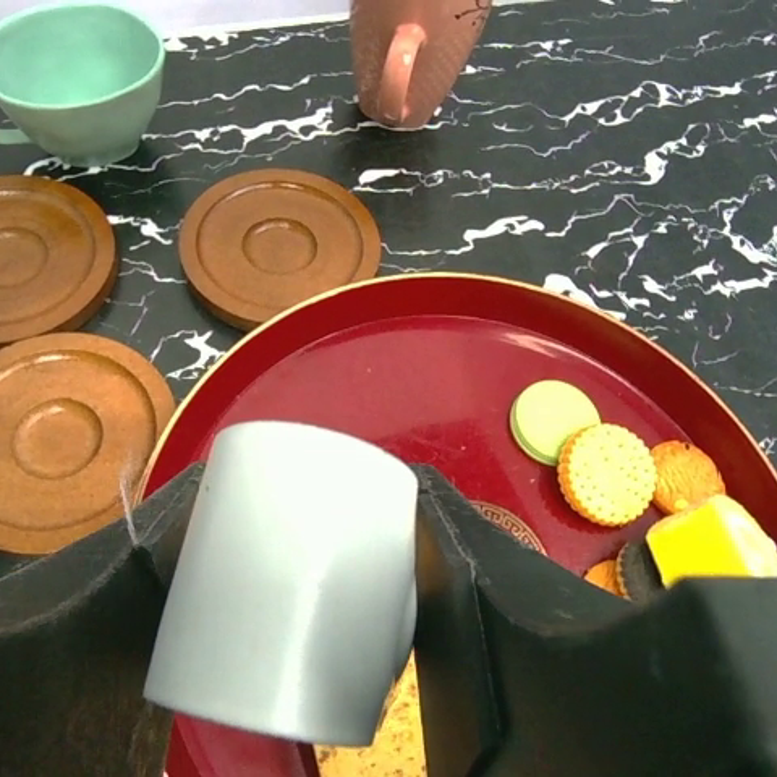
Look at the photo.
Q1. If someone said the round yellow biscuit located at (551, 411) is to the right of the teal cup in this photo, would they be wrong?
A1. no

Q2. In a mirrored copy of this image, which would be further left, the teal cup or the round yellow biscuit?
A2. the round yellow biscuit

